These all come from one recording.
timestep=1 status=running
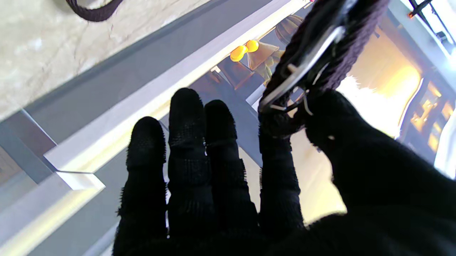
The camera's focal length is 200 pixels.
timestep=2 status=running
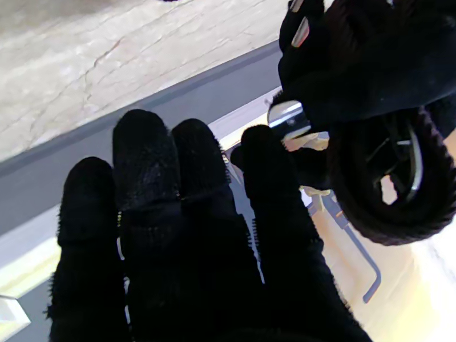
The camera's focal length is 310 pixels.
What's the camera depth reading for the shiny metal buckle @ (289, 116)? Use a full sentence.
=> From where the picture was taken, the shiny metal buckle @ (289, 116) is about 117 millimetres away.
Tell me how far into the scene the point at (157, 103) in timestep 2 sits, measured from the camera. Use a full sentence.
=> The camera depth at the point at (157, 103) in timestep 2 is 490 millimetres.
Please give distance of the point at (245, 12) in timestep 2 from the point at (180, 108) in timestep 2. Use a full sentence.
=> Taking depth into account, the point at (245, 12) in timestep 2 and the point at (180, 108) in timestep 2 are 172 millimetres apart.
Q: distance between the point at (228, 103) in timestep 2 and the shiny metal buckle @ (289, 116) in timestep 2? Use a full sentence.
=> The real-world distance between the point at (228, 103) in timestep 2 and the shiny metal buckle @ (289, 116) in timestep 2 is approximately 427 millimetres.
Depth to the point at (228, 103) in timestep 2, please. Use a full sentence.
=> The point at (228, 103) in timestep 2 sits 533 millimetres from the camera.
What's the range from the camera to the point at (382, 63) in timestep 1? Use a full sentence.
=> Along the camera's viewing axis, the point at (382, 63) in timestep 1 is 687 millimetres out.
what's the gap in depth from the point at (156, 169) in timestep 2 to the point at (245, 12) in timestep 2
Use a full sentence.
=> Depth-wise, the point at (245, 12) in timestep 2 exceeds the point at (156, 169) in timestep 2 by 325 millimetres.
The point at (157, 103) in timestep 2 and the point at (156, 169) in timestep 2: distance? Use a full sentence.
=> From the point at (157, 103) in timestep 2 to the point at (156, 169) in timestep 2 it is 422 millimetres.
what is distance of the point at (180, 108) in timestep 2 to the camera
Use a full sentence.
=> Looking through the camera, the point at (180, 108) in timestep 2 is about 500 millimetres away.
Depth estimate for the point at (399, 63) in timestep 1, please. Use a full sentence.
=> The point at (399, 63) in timestep 1 is at a depth of 724 millimetres.
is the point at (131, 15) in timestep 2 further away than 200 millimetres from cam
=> Yep.
